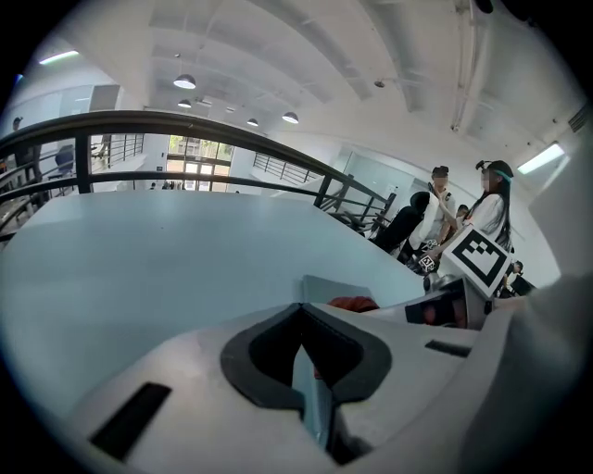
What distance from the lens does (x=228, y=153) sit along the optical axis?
5.532 metres

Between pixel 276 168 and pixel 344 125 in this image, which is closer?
pixel 344 125

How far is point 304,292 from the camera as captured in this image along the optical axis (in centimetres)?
22.8

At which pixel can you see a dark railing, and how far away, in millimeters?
(184,126), 355 millimeters

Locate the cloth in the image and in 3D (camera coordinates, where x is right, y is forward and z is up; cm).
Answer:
[354,302], at (6.4, 14.1, -7.6)

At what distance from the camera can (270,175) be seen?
18.454 ft

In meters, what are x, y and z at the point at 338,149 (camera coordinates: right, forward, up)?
(1.264, 3.770, 2.586)

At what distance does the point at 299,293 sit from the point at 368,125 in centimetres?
451.4

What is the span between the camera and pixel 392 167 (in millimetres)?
3872

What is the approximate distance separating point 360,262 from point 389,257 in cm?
24.5

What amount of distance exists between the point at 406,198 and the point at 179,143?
8.092m

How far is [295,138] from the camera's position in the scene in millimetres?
4597

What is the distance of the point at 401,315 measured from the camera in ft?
0.320

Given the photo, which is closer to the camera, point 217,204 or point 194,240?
point 194,240

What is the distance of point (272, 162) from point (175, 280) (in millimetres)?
6160

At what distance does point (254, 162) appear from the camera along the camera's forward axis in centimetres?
605.3

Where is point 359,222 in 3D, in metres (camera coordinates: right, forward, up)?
(0.540, 1.137, 0.101)

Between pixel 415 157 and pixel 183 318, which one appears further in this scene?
pixel 415 157

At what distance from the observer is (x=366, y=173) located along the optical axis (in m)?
4.433
